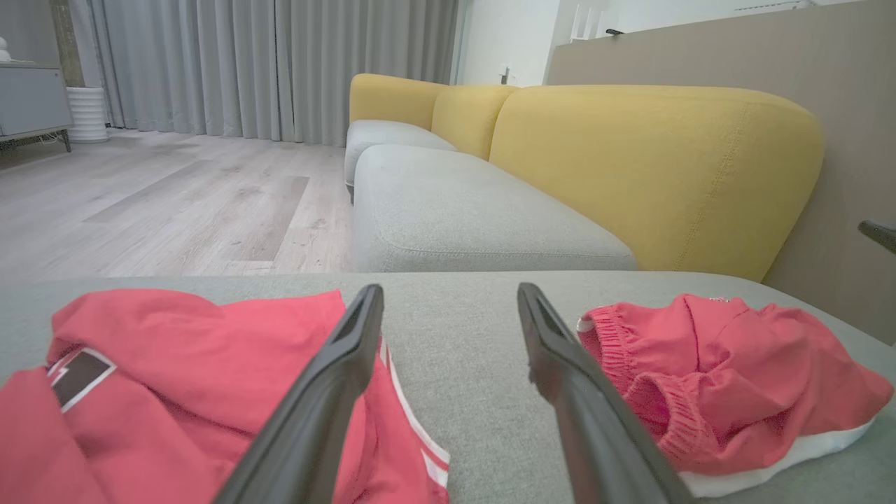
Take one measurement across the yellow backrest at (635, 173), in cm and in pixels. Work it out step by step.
Actual size ≈ 109.1 cm
Opposite edges: (489, 158), (811, 191)
Apparent size = sqrt((811 - 489)^2 + (191 - 158)^2) = 324 px
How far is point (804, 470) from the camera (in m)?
0.212
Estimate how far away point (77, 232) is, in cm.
111.0
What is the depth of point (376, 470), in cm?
16.8
